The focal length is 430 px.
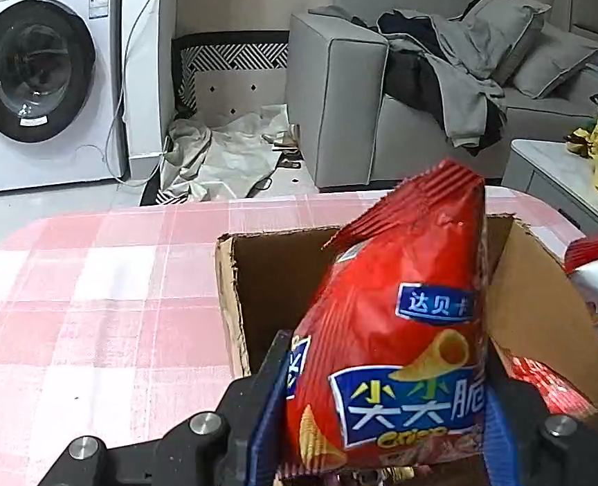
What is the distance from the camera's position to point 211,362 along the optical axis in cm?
41.1

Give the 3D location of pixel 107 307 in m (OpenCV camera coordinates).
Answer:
(-0.226, 0.074, 0.461)

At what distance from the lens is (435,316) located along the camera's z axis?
0.088m

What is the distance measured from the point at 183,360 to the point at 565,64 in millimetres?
2663

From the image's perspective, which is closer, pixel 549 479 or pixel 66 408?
pixel 549 479

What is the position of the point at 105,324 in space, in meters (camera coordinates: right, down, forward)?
(-0.220, 0.090, 0.441)

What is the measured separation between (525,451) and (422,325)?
0.035m

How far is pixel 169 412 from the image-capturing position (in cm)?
36.0

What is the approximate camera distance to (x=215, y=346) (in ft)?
1.409

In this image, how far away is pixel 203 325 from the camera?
45.1 cm

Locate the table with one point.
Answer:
(70, 311)

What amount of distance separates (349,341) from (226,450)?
36 mm

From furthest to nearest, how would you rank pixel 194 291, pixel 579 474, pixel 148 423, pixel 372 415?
pixel 194 291 > pixel 148 423 > pixel 372 415 > pixel 579 474

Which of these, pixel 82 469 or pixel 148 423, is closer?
pixel 82 469

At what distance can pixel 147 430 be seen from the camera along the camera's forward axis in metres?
0.343

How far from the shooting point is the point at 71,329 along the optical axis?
42.9 centimetres

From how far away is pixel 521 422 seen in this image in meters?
0.073

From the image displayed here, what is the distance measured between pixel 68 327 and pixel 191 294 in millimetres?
155
